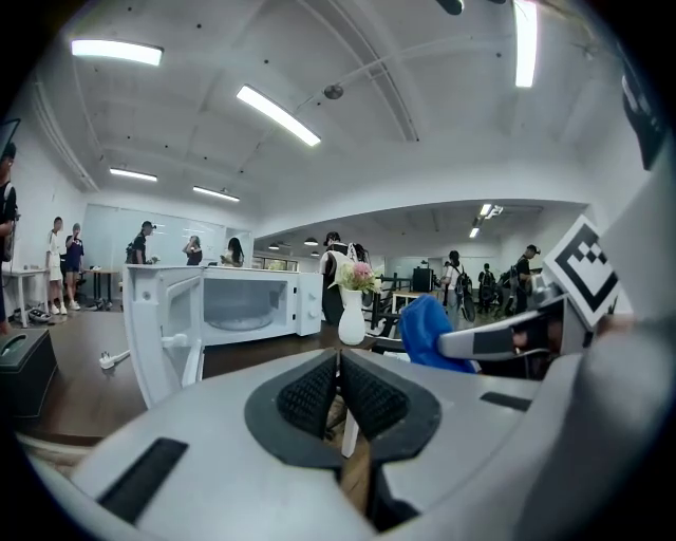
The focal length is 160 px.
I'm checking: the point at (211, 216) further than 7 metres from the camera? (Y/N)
N

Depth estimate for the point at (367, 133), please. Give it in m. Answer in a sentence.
The picture puts the point at (367, 133) at a depth of 2.43 metres.

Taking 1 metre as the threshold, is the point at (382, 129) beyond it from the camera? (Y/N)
Y

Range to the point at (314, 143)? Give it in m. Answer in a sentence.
The camera is separated from the point at (314, 143) by 1.94 metres.

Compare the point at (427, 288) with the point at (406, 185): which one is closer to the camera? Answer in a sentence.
Of the point at (406, 185) and the point at (427, 288), the one nearer the lens is the point at (406, 185).

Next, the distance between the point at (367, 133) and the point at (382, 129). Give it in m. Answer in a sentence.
The real-world distance between the point at (367, 133) and the point at (382, 129) is approximately 0.31 metres.

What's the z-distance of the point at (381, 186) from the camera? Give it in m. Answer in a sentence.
The distance between the lens and the point at (381, 186) is 2.70 metres.

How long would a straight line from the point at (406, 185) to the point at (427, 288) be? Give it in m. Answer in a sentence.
A straight line from the point at (406, 185) to the point at (427, 288) would be 2.00 metres long.

